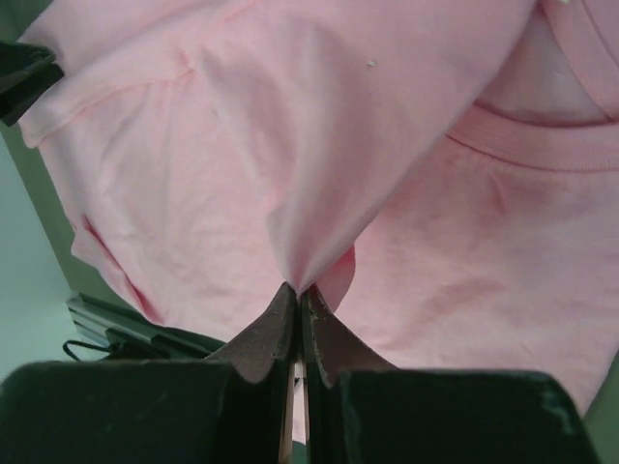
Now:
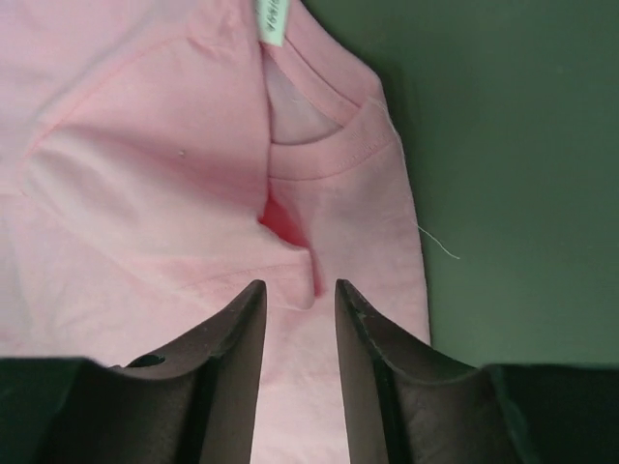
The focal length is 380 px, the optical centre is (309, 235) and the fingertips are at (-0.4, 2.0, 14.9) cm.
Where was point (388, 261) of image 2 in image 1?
[597, 280]
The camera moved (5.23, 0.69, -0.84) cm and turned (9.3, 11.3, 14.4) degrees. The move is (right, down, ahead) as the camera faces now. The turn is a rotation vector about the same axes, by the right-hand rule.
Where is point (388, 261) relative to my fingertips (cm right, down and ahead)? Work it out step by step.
Match in image 1: (597, 280)
Lens distortion: small
Corrected for the turn = (597, 280) rotated by (-9.3, -11.3, -14.4) degrees = (506, 277)
Disparity in x = 506 - 388 = 118 px
Pixels from centre = 506 - 309 = 197 px
Depth = (focal length · move right - pixels from centre · move ahead) / disparity = (380 · 5.23 - 197 · (-0.84)) / 118 = (1987.4 - (-165.48)) / 118 = 2152.88 / 118 = 18.2 cm
Right of the camera = (x - centre x) · depth / focal length = (388 - 309) · 18.2 / 380 = 3.8 cm
Down from the camera = (y - centre y) · depth / focal length = (261 - 235) · 18.2 / 380 = 1.2 cm
From the fingertips = (right, down, depth) - fingertips = (3.8, 1.2, 18.2) - (-0.4, 2.0, 14.9) = (4.2, -0.8, 3.3) cm
Between the fingers? no
